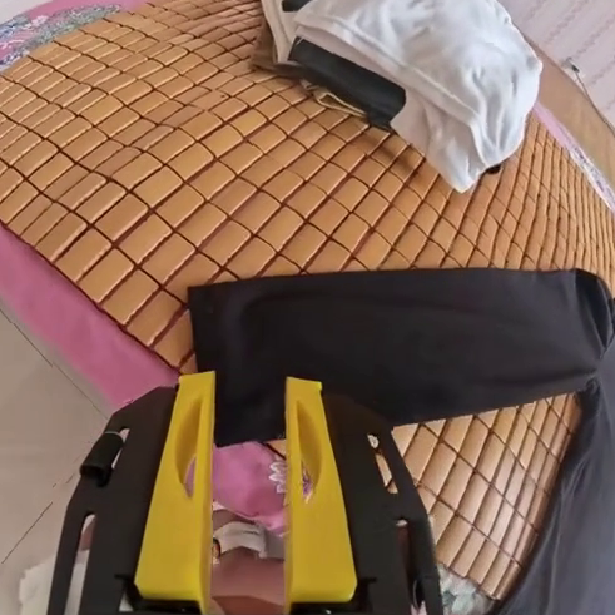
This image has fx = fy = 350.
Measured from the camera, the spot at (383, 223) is 0.393 metres away.
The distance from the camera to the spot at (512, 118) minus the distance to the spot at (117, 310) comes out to 0.079 metres.
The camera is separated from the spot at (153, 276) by 0.287 metres.
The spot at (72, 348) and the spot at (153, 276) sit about 0.103 metres from each other.
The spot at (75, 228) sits 0.269 metres from the camera.
